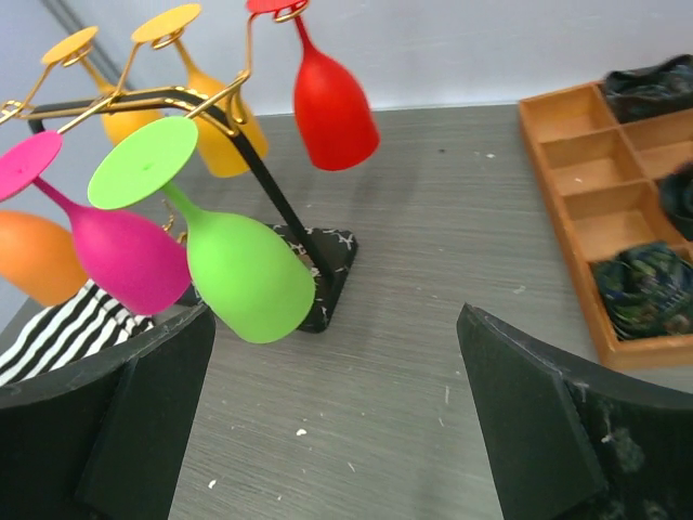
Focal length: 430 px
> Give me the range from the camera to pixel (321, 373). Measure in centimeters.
The depth is 46.7 cm.
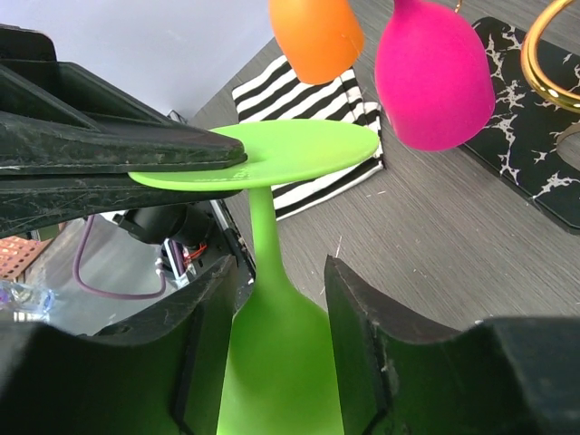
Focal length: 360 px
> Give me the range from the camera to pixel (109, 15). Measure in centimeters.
The depth is 58.1 cm.
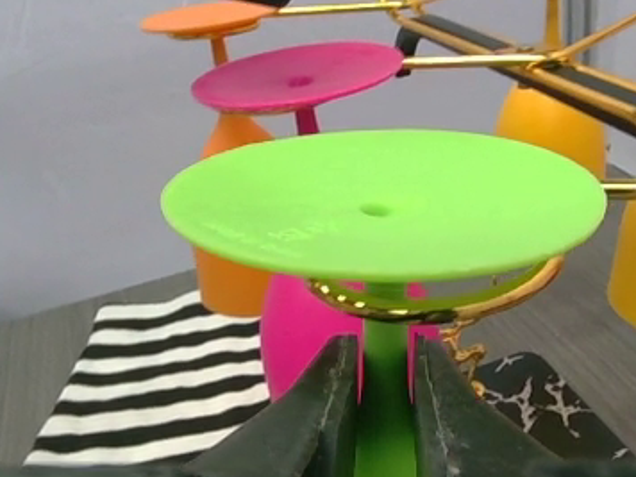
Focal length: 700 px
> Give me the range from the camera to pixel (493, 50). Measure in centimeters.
The depth is 29.1 cm.
